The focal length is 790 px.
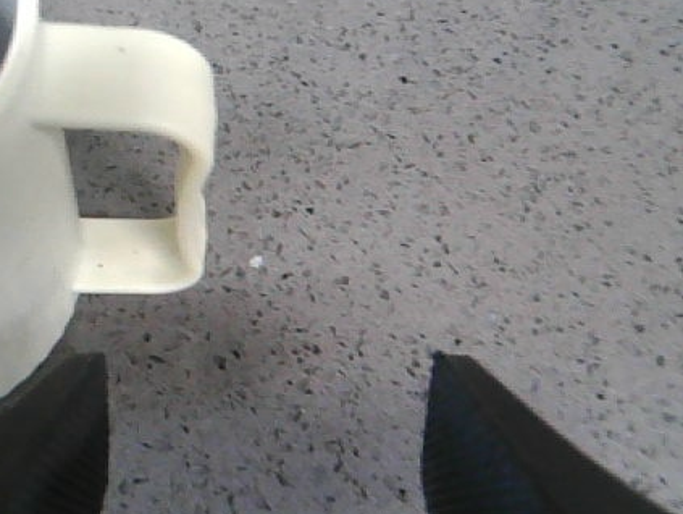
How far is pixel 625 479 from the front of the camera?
7.79 inches

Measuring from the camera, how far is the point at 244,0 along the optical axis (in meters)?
0.235

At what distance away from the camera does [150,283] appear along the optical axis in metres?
0.181

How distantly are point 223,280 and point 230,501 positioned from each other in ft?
0.173

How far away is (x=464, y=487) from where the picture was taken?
0.102m

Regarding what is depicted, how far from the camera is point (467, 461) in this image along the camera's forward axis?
0.329 feet

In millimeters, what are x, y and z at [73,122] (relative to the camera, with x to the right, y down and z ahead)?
(-40, -20, 115)

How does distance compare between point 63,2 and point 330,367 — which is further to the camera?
point 63,2

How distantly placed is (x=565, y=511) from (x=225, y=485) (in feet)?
0.378

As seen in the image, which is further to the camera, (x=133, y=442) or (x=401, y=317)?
(x=401, y=317)

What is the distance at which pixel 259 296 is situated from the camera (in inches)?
7.85

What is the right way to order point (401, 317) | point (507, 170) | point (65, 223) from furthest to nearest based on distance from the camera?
point (507, 170) → point (401, 317) → point (65, 223)

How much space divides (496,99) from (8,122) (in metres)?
0.164

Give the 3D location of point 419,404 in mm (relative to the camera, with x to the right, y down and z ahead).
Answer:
(18, 35, 196)

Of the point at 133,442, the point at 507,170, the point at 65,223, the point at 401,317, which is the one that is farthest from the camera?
the point at 507,170

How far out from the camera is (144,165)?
0.208 m

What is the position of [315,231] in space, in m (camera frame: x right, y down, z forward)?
(-0.007, -0.007, 0.209)

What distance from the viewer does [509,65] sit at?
0.797 feet

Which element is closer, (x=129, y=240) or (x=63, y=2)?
(x=129, y=240)

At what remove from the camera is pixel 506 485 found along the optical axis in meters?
0.088

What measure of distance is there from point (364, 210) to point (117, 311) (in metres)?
0.070

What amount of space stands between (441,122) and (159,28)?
8.6 centimetres

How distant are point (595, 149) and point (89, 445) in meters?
0.179
